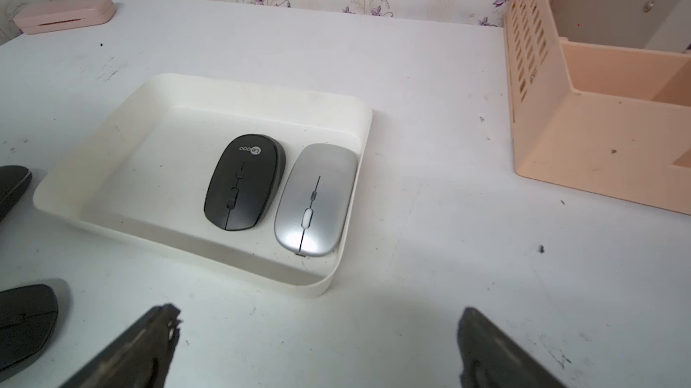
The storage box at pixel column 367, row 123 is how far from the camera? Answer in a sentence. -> From where the picture was taken, the storage box at pixel column 367, row 123 is about 293 mm away.
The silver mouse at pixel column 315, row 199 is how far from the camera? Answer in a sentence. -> From where the picture was taken, the silver mouse at pixel column 315, row 199 is about 247 mm away.
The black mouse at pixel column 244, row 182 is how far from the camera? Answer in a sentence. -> From where the picture was taken, the black mouse at pixel column 244, row 182 is about 259 mm away.
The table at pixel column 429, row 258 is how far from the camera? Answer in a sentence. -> From where the picture was taken, the table at pixel column 429, row 258 is about 228 mm away.
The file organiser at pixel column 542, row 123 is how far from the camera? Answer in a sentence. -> From where the picture was taken, the file organiser at pixel column 542, row 123 is about 232 mm away.
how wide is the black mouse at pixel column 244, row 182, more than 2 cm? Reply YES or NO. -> YES
